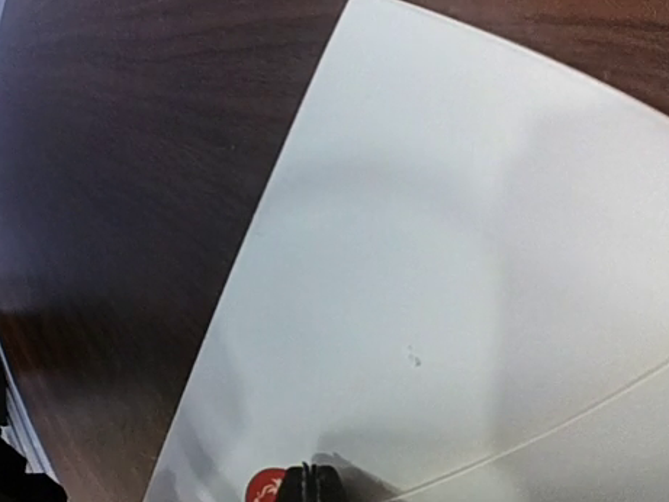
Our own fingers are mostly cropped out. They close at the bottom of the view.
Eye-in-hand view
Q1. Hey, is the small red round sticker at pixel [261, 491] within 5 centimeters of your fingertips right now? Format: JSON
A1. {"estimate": true}

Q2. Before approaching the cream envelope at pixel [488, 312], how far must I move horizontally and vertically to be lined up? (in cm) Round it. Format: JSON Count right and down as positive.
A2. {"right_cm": 3, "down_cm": -4}

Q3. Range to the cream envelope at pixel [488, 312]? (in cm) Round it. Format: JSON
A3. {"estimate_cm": 7}

